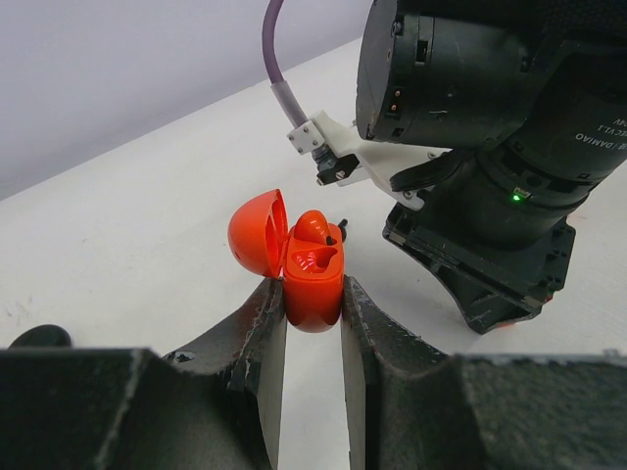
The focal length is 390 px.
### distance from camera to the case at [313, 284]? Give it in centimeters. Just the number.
12.1

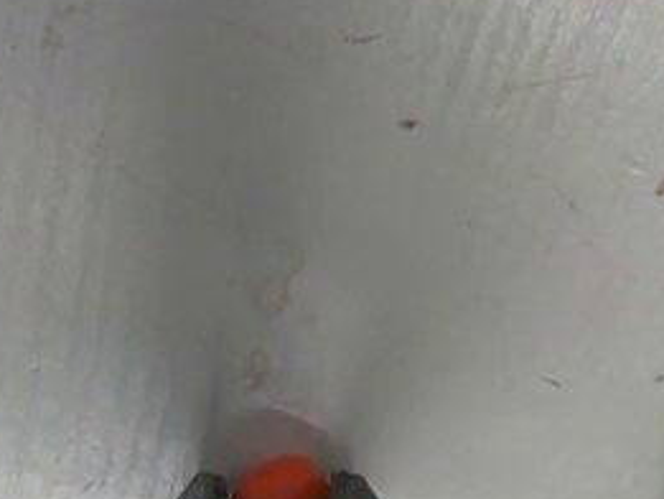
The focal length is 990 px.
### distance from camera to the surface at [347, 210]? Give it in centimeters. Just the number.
12.8

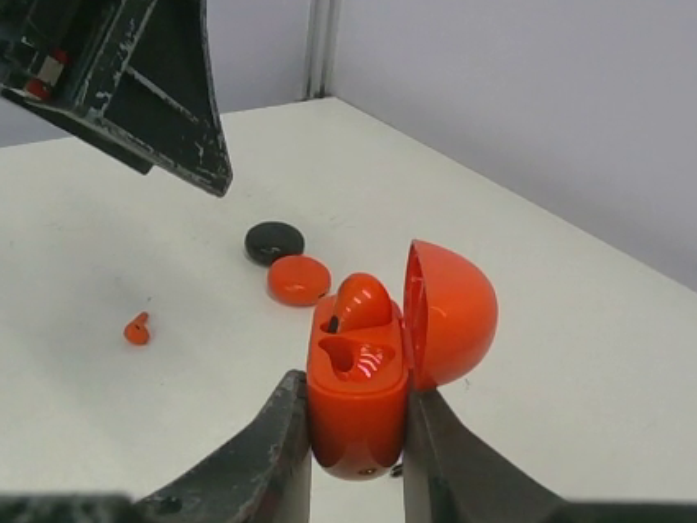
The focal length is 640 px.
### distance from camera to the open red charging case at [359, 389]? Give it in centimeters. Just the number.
11.7

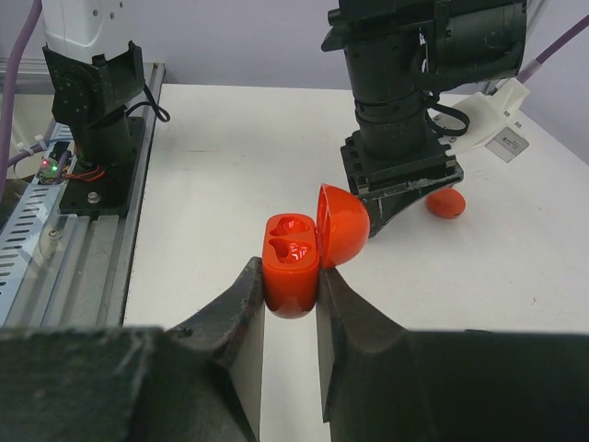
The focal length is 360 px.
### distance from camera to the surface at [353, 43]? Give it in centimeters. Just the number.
25.5

